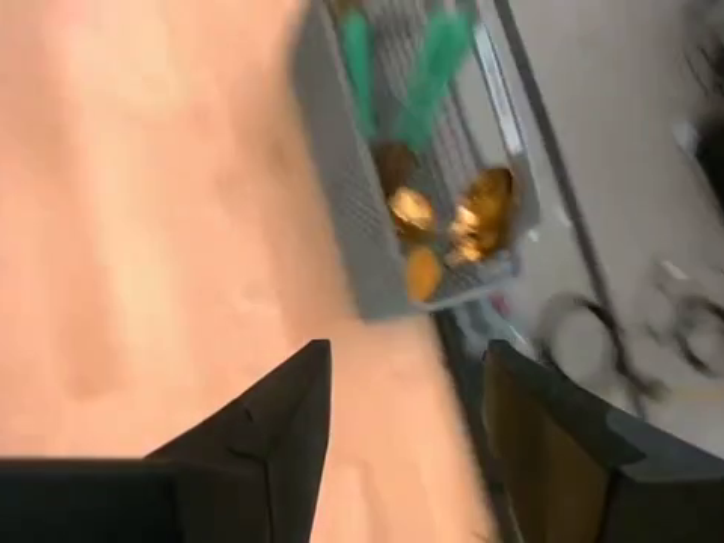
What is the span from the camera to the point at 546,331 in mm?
593

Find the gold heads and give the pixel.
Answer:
(462, 217)

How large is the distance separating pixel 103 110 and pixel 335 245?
0.818 feet

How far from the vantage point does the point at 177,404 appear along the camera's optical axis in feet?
1.381

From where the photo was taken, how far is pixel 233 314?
451mm

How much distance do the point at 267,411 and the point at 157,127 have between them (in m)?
0.457

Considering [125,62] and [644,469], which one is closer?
[644,469]

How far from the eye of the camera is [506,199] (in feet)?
1.363

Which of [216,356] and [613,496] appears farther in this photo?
[216,356]

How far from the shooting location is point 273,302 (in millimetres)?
467

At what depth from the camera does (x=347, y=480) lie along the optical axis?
458mm

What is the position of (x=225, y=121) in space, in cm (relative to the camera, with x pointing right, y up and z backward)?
(-13.6, 15.0, -48.3)

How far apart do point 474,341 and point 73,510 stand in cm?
51.4

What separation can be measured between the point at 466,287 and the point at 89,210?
0.337m

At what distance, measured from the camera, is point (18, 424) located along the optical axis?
0.376 m

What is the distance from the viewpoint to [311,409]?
78 millimetres

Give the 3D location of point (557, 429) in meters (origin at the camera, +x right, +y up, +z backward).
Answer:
(0.029, -0.023, -0.071)

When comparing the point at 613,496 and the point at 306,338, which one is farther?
the point at 306,338
